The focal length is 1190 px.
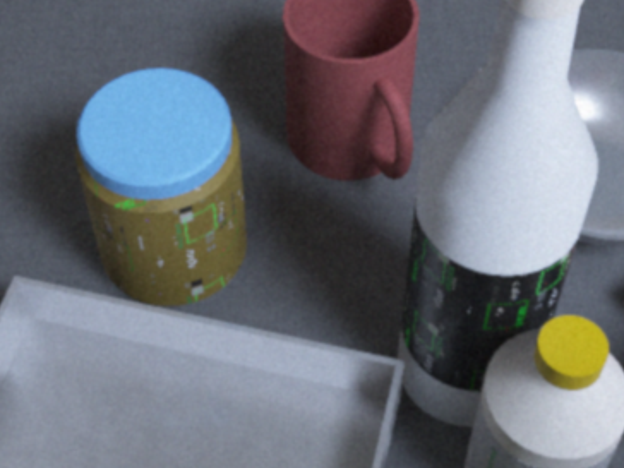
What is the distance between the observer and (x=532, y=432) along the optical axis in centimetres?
53.3

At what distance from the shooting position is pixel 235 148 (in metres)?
0.631

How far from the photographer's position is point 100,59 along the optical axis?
2.634 feet

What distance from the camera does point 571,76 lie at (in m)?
0.755

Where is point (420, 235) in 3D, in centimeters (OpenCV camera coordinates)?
(5.0, 0.1, 54.4)

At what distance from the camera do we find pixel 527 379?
1.747 ft

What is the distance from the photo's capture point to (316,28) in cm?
72.9

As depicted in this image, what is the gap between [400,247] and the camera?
2.343 ft

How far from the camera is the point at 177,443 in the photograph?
0.639 m

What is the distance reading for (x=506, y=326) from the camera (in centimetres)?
56.2
